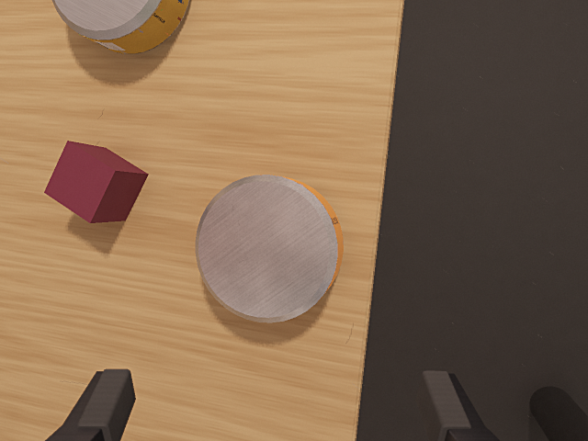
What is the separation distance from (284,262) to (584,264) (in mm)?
952

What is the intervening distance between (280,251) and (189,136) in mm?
107

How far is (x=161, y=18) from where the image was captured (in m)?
0.267

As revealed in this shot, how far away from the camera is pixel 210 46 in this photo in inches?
11.17

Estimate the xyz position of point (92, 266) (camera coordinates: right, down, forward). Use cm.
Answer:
(-14.4, 3.3, 31.2)

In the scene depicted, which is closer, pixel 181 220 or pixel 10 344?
pixel 181 220

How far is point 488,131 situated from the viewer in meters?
0.980

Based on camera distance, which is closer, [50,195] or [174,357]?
[50,195]

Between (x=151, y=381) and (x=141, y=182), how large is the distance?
13.9 centimetres

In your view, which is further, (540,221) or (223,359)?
(540,221)

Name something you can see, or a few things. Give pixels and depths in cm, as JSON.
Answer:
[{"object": "block", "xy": [96, 183], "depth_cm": 26.6}, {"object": "can", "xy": [268, 247], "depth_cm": 24.4}]

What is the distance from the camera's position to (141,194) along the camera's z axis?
0.300 meters

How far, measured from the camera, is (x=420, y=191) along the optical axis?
3.343 ft

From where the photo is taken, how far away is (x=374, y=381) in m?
1.063

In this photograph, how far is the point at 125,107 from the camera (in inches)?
11.81

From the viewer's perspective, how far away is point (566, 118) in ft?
3.093

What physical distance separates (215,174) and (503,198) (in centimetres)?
86.6

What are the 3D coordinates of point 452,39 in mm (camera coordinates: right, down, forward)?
(360, -410, 989)
